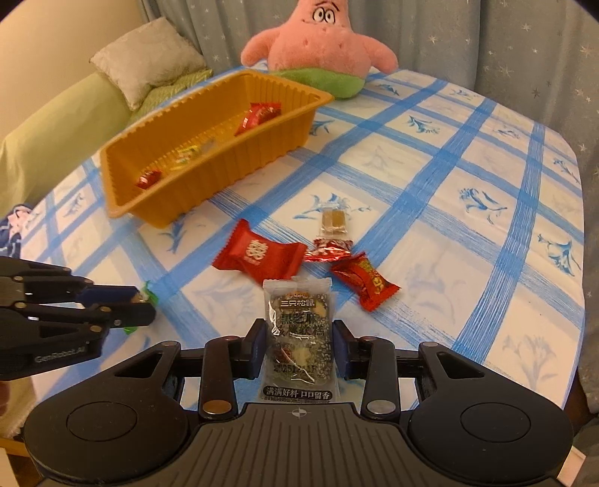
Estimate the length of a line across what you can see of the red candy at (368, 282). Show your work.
Physical span ≈ 4.3 cm
Opposite edges: (347, 258), (385, 301)
Apparent span = √((385 − 347)² + (301 − 258)²) = 57 px
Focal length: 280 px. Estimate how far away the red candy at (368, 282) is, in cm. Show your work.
Distance from the camera = focal length × physical span / apparent span = 280 × 4.3 / 57 = 21.1 cm
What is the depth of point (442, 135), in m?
0.329
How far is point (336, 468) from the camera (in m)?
0.040
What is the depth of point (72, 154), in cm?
89.2
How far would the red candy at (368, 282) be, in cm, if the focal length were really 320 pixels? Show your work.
Distance from the camera = focal length × physical span / apparent span = 320 × 4.3 / 57 = 24.1 cm
